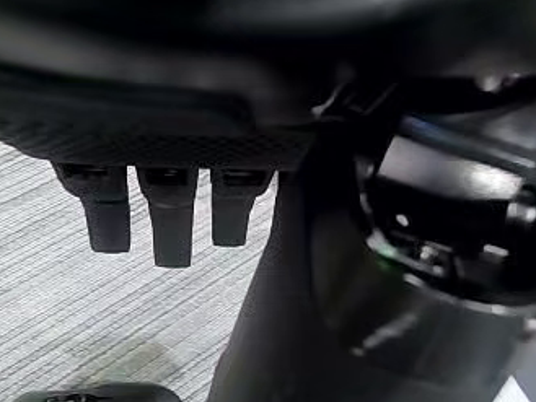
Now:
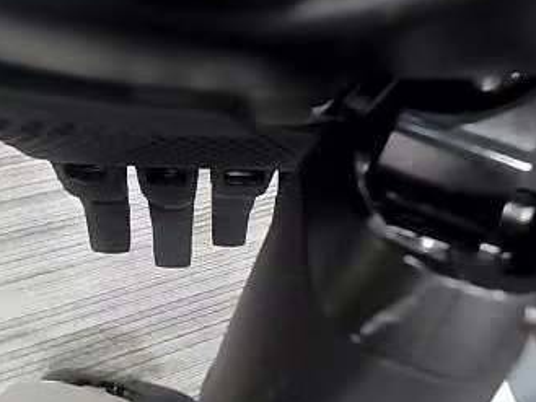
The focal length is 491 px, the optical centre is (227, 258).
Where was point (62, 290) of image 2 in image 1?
[7, 316]
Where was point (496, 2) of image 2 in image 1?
on the gripper
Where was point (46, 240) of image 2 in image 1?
out of view
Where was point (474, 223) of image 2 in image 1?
on the gripper
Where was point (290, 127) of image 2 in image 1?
on the gripper
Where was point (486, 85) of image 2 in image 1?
on the gripper
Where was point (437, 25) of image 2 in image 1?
on the gripper
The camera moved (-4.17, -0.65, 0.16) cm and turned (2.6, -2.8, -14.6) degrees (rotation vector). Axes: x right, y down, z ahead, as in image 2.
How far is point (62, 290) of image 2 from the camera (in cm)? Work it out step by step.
Match in image 1: (7, 316)
Lens distortion: small
Without the rotation = (7, 316) rotated by (-2.6, 2.8, 14.6) degrees = (24, 284)
Disparity in x = 24 − 62 = -38 px
Pixels from centre = 24 − 227 = -203 px
Depth = (focal length × move right − pixels from centre × move ahead) / disparity = (491 × (-4.17) − (-203) × 0.16) / (-38) = (-2047.47 − (-32.48)) / (-38) = -2014.99 / (-38) = 53.0 cm
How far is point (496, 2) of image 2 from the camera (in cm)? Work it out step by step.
Match in image 1: it moves with the camera, so can't triangulate
Depth ≈ 4.8 cm
